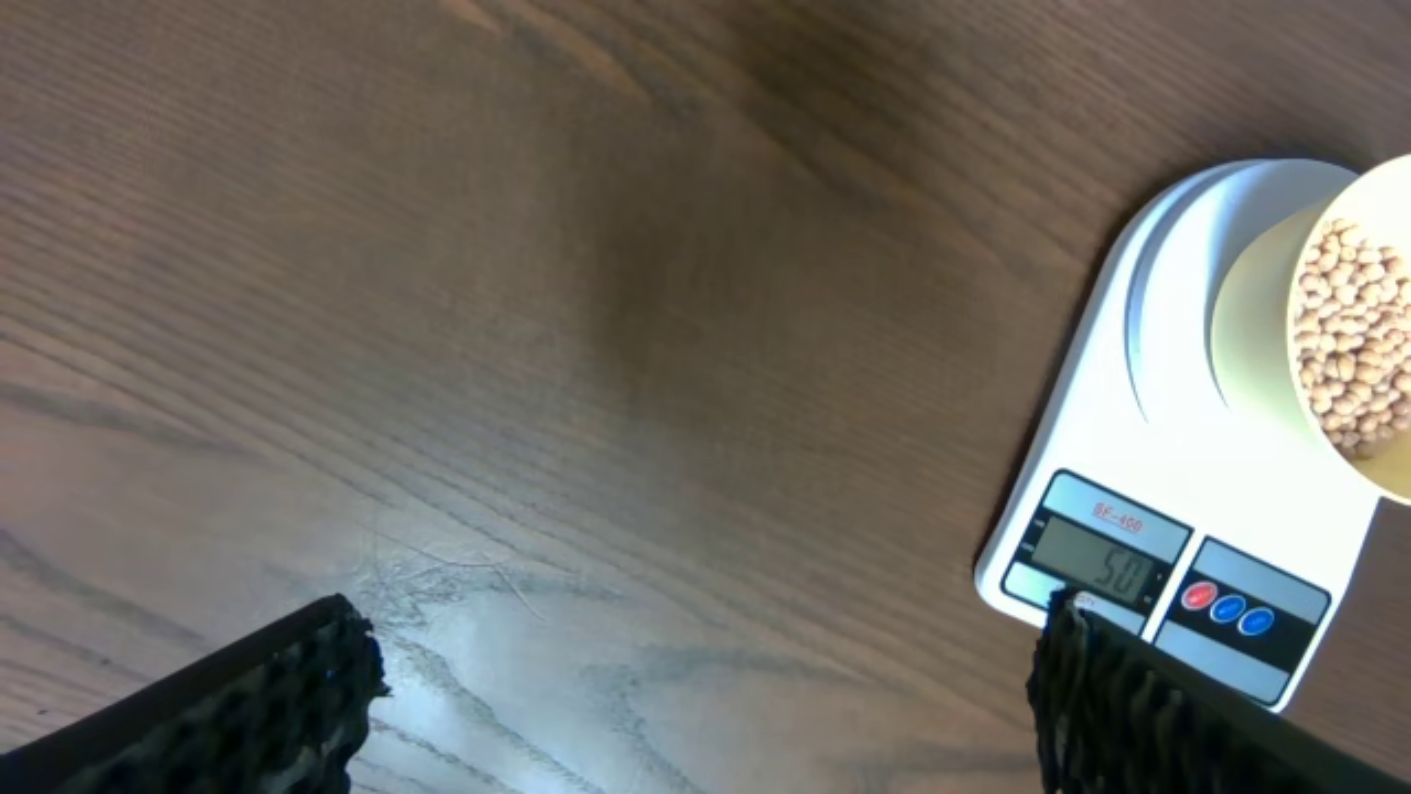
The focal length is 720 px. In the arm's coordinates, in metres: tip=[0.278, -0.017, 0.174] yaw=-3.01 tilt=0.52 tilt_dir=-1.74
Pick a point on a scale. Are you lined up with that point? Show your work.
Scale: pixel (1178, 514)
Where the gripper would land: (625, 505)
Error right in the image ≈ 0.220 m
Error up in the image ≈ -0.003 m
Image right, in the arm's axes = (cos(yaw), sin(yaw)) = (cos(-3.01), sin(-3.01)) = (-0.991, -0.131)
Image up, in the arm's axes = (-sin(yaw), cos(yaw)) = (0.131, -0.991)
Move = error right × image right + error up × image up = 0.220 × (-0.991, -0.131) + (-0.003) × (0.131, -0.991) = (-0.218, -0.026) m
Goal = tip + move = (0.278, -0.017) + (-0.218, -0.026) = (0.060, -0.043) m
Length of the move = √((-0.218)² + (-0.026)²) = 0.220 m
Lined up (within 0.02 m)? 0.220 ≥ 0.02, so no
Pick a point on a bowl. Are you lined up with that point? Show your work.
Bowl: pixel (1257, 301)
Where the gripper would land: (625, 505)
Error right in the image ≈ 0.211 m
Error up in the image ≈ 0.075 m
Image right, in the arm's axes = (cos(yaw), sin(yaw)) = (cos(-3.01), sin(-3.01)) = (-0.991, -0.131)
Image up, in the arm's axes = (-sin(yaw), cos(yaw)) = (0.131, -0.991)
Move = error right × image right + error up × image up = 0.211 × (-0.991, -0.131) + 0.075 × (0.131, -0.991) = (-0.199, -0.102) m
Goal = tip + move = (0.278, -0.017) + (-0.199, -0.102) = (0.079, -0.119) m
Length of the move = √((-0.199)² + (-0.102)²) = 0.224 m
Lined up (within 0.02 m)? 0.224 ≥ 0.02, so no
